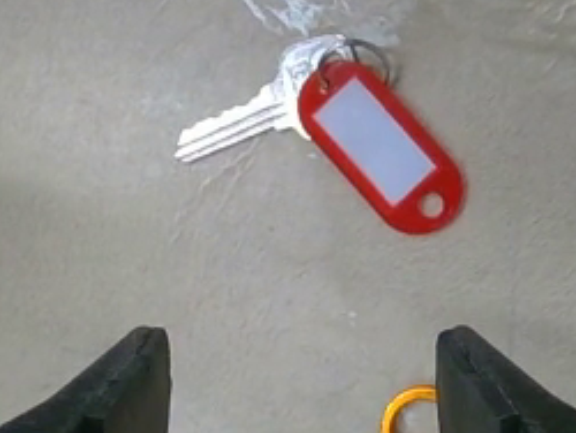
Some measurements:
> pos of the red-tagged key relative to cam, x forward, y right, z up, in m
(0.220, 0.010, 0.033)
